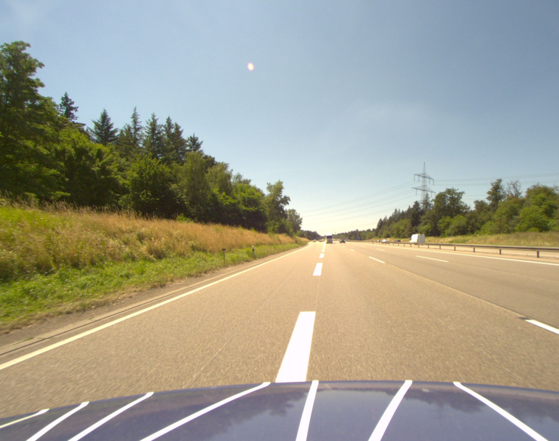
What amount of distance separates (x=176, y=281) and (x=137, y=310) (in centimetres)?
372

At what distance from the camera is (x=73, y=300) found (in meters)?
7.39

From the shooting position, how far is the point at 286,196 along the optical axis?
77.6 metres

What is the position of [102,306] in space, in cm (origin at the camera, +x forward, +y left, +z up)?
(725, 425, -213)

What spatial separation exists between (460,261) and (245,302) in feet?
45.7

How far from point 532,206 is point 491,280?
8506 cm

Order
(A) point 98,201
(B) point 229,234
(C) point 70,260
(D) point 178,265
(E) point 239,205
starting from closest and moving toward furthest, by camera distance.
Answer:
(C) point 70,260, (D) point 178,265, (B) point 229,234, (A) point 98,201, (E) point 239,205

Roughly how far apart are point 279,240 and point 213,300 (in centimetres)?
3888

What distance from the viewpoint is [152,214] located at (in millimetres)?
40269

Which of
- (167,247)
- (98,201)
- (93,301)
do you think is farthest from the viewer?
(98,201)

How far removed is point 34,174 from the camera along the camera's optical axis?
982 inches

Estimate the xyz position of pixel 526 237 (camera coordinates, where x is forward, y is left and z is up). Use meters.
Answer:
(44.63, -45.30, -2.89)

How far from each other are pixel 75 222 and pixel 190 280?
15.4 feet

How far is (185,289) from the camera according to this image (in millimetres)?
9969

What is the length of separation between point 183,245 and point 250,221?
3325 cm

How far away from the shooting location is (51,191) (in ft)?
82.6

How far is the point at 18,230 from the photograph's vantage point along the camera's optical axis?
9357 millimetres

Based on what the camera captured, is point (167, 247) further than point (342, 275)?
Yes

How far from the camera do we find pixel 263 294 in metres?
8.37

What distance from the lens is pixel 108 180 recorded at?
3330 centimetres

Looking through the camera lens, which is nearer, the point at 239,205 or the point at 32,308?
the point at 32,308

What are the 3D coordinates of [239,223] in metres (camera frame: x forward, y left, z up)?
(47.27, 6.23, -0.58)

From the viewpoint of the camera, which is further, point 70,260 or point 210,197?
point 210,197
